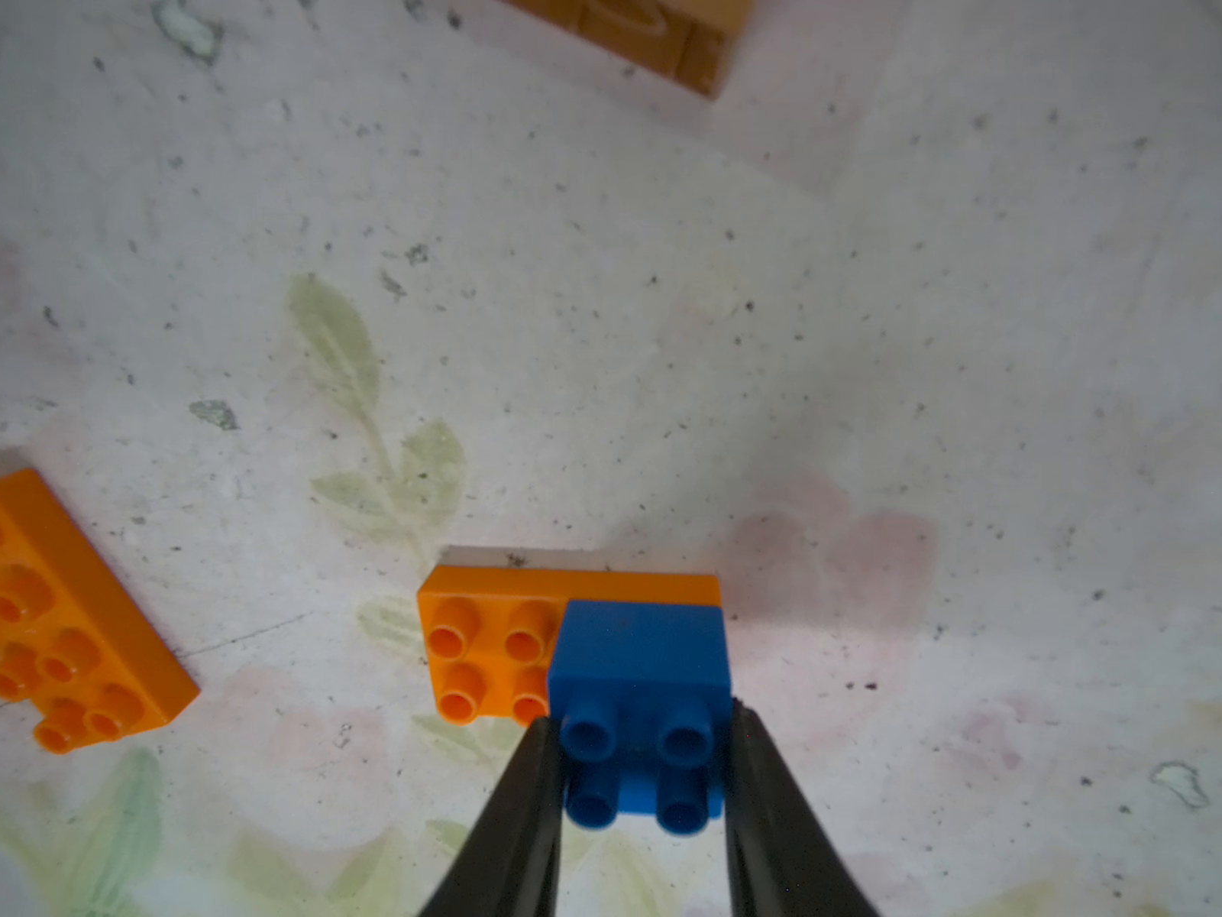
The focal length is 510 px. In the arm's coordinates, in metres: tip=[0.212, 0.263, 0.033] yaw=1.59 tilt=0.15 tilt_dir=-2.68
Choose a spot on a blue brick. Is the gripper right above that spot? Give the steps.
Blue brick: at (640, 663)
Spot straight below the gripper: (639, 741)
Gap right in the picture ~ 0.000 m
Gap up in the picture ~ 0.017 m
Picture right, in the arm's axes = (cos(yaw), sin(yaw)) = (cos(1.59), sin(1.59)) = (-0.019, 1.000)
Picture up, in the arm's axes = (-sin(yaw), cos(yaw)) = (-1.000, -0.019)
Move = gap right * picture right + gap up * picture up = 0.000 * (-0.019, 1.000) + 0.017 * (-1.000, -0.019) = (-0.017, 0.000) m
Target = tip + move = (0.212, 0.263) + (-0.017, 0.000) = (0.195, 0.263) m
Distance to move = sqrt((-0.017)**2 + 0.000**2) = 0.017 m
Lined up (within 0.02 m)? 0.017 < 0.02, so yes
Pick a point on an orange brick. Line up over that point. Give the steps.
Orange brick: at (70, 597)
Spot straight below the gripper: (639, 741)
Gap right in the picture ~ -0.129 m
Gap up in the picture ~ 0.012 m
Picture right, in the arm's axes = (cos(yaw), sin(yaw)) = (cos(1.59), sin(1.59)) = (-0.019, 1.000)
Picture up, in the arm's axes = (-sin(yaw), cos(yaw)) = (-1.000, -0.019)
Move = gap right * picture right + gap up * picture up = -0.129 * (-0.019, 1.000) + 0.012 * (-1.000, -0.019) = (-0.010, -0.129) m
Target = tip + move = (0.212, 0.263) + (-0.010, -0.129) = (0.202, 0.134) m
Distance to move = sqrt((-0.010)**2 + (-0.129)**2) = 0.129 m
Lined up already (within 0.02 m)? 0.129 >= 0.02, so no
